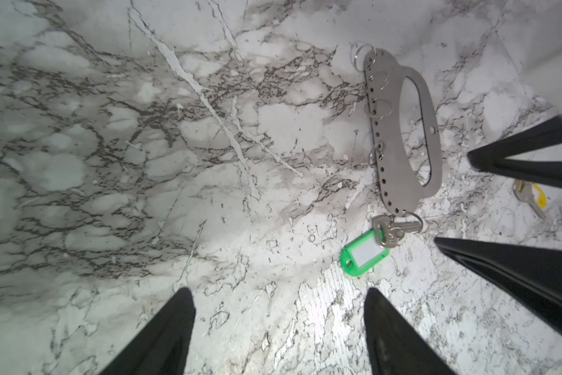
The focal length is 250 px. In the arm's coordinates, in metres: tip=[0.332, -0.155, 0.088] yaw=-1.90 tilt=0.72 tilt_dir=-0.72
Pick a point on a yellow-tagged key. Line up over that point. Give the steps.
Yellow-tagged key: pixel (531, 195)
Where the gripper would land: (236, 263)
Gap right in the image ~ 0.330 m
Gap up in the image ~ 0.048 m
Image right, in the arm's axes = (cos(yaw), sin(yaw)) = (cos(-1.90), sin(-1.90)) = (-0.323, -0.946)
Image up, in the arm's axes = (-sin(yaw), cos(yaw)) = (0.946, -0.323)
Move = gap right * image right + gap up * image up = 0.330 * (-0.323, -0.946) + 0.048 * (0.946, -0.323) = (-0.061, -0.328) m
Target = tip + move = (0.332, -0.155) + (-0.061, -0.328) = (0.271, -0.483) m
Distance to move = sqrt((-0.061)**2 + (-0.328)**2) = 0.334 m
Already lined up (within 0.02 m)? 0.334 >= 0.02, so no
